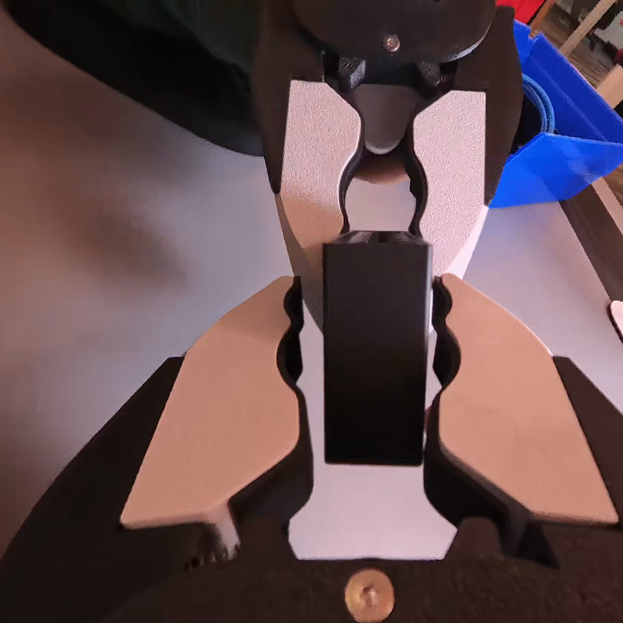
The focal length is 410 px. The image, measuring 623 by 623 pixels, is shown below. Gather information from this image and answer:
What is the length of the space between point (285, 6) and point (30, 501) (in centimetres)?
19.3

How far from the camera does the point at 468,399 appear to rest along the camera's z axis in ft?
0.256

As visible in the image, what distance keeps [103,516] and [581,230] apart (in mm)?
576

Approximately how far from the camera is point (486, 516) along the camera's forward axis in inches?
2.50

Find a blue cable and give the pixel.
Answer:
(543, 112)

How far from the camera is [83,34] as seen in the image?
0.267 metres

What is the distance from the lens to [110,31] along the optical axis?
0.273 meters

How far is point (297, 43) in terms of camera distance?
14.8cm

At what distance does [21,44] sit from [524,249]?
41.4 cm

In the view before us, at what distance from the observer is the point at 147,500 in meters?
0.069

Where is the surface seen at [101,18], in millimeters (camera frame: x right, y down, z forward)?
(-126, -181, 275)

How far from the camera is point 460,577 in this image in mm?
49

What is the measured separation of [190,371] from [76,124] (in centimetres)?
22.1

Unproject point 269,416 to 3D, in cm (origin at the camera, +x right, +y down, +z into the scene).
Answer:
(-0.7, 2.0, 8.0)

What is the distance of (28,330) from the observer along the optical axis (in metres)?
0.185

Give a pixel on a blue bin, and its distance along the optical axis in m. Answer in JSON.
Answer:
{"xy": [564, 144], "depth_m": 0.319}
